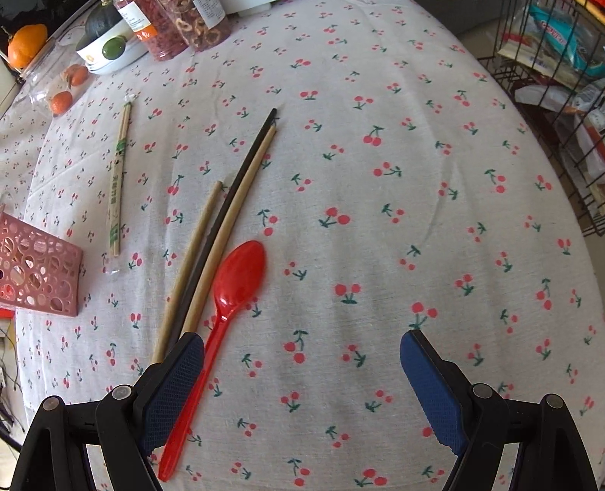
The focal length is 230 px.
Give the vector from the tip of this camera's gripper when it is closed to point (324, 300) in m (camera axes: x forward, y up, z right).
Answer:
(0.022, 0.011, 0.010)

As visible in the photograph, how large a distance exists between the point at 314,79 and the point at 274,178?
98mm

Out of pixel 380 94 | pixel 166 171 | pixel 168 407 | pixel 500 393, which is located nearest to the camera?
pixel 168 407

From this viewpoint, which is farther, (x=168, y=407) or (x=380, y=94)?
(x=380, y=94)

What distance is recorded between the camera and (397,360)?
0.439 ft

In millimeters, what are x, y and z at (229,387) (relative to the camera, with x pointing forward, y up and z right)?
(149, -79, -44)

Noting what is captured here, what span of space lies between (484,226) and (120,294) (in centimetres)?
25.6

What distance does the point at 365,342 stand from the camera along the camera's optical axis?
0.141 meters

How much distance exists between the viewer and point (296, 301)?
0.155m

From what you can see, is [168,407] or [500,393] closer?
[168,407]

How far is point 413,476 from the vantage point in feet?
0.357

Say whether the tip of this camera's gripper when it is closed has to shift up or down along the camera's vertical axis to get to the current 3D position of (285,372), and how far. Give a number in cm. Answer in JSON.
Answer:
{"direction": "down", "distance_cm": 2.9}

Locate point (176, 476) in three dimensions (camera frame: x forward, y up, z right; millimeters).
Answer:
(136, -158, -90)

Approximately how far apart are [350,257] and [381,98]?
0.125m

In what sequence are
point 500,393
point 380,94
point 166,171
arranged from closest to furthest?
1. point 500,393
2. point 380,94
3. point 166,171

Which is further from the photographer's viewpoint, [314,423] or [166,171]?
[166,171]

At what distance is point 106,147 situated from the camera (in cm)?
23.3

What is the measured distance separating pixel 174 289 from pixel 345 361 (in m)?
0.114

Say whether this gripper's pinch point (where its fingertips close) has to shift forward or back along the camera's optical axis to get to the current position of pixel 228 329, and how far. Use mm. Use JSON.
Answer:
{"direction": "forward", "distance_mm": 29}

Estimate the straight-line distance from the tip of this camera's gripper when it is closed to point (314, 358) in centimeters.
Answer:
2.5

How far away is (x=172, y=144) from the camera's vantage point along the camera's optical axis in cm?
21.0

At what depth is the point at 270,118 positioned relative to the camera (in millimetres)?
193

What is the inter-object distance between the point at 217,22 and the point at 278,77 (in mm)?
125

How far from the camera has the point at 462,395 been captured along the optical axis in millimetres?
67

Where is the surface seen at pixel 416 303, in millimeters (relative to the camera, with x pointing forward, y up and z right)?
(140, -27, 60)

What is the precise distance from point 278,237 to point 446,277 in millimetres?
100

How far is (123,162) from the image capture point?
0.714 ft
